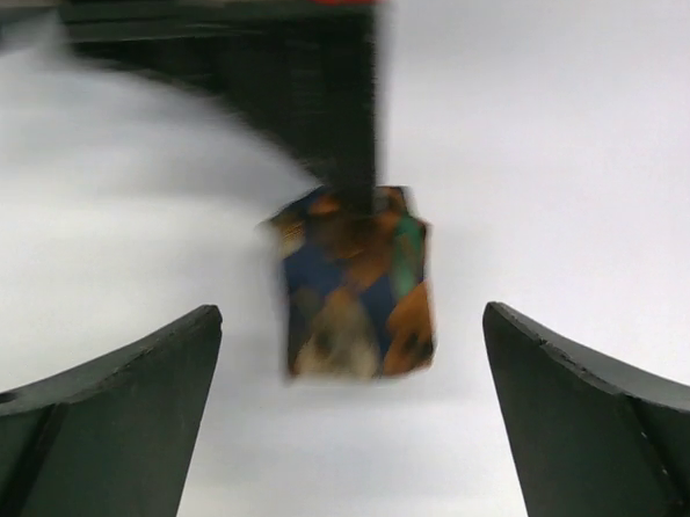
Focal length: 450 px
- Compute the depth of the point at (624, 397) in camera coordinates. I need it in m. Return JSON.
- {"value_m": 0.074}
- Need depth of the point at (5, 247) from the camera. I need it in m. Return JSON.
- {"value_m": 0.246}
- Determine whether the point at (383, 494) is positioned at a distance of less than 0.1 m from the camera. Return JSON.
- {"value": false}
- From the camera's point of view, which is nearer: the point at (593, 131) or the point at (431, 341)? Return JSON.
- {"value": "point at (431, 341)"}
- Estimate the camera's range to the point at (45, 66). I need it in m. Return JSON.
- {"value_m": 0.240}
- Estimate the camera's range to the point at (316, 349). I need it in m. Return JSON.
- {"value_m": 0.174}
